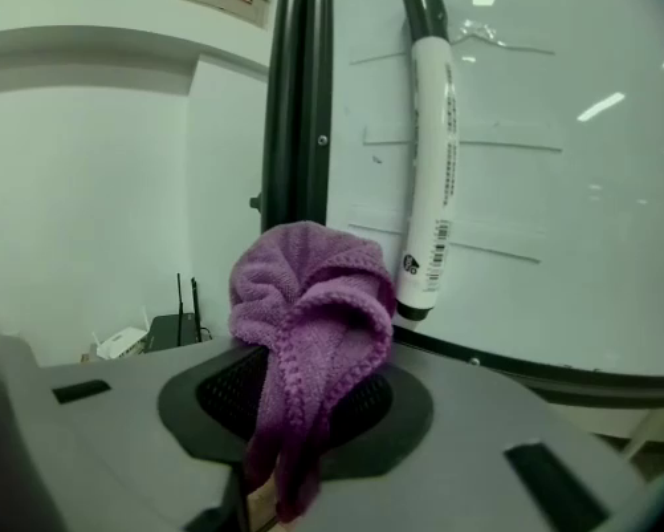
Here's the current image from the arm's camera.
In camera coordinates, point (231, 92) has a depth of 0.555 m.
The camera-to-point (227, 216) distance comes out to 0.632 m.
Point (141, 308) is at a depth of 0.581 m.
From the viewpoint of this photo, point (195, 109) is 0.506 m away.
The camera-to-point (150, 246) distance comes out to 0.570 m.
